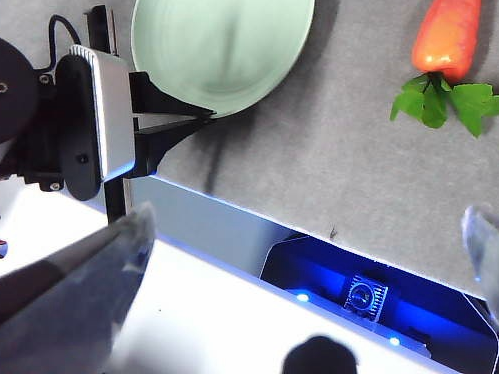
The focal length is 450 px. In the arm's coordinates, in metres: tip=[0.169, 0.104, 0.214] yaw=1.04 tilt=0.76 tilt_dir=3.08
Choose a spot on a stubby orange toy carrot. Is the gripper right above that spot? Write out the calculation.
Stubby orange toy carrot: pixel (443, 48)
Going straight down, the gripper lands at: (425, 249)
Offset right in the picture: about 0.026 m
Offset up in the picture: about 0.130 m
Picture right, in the arm's axes = (cos(yaw), sin(yaw)) = (cos(1.04), sin(1.04)) = (0.506, 0.862)
Picture up, in the arm's axes = (-sin(yaw), cos(yaw)) = (-0.862, 0.506)
Move = offset right * picture right + offset up * picture up = 0.026 * (0.506, 0.862) + 0.130 * (-0.862, 0.506) = (-0.099, 0.088) m
New position = tip + move = (0.169, 0.104) + (-0.099, 0.088) = (0.070, 0.192) m
Length of the move = sqrt((-0.099)^2 + 0.088^2) = 0.132 m
Lined up (within 0.02 m)? 0.132 >= 0.02, so no
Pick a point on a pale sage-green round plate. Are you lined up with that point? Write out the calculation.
Pale sage-green round plate: pixel (223, 9)
Going straight down, the gripper lands at: (425, 249)
Offset right in the picture: about -0.180 m
Offset up in the picture: about 0.227 m
Picture right, in the arm's axes = (cos(yaw), sin(yaw)) = (cos(1.04), sin(1.04)) = (0.506, 0.862)
Picture up, in the arm's axes = (-sin(yaw), cos(yaw)) = (-0.862, 0.506)
Move = offset right * picture right + offset up * picture up = -0.180 * (0.506, 0.862) + 0.227 * (-0.862, 0.506) = (-0.287, -0.040) m
New position = tip + move = (0.169, 0.104) + (-0.287, -0.040) = (-0.118, 0.064) m
Length of the move = sqrt((-0.287)^2 + (-0.040)^2) = 0.290 m
Lined up (within 0.02 m)? 0.290 >= 0.02, so no
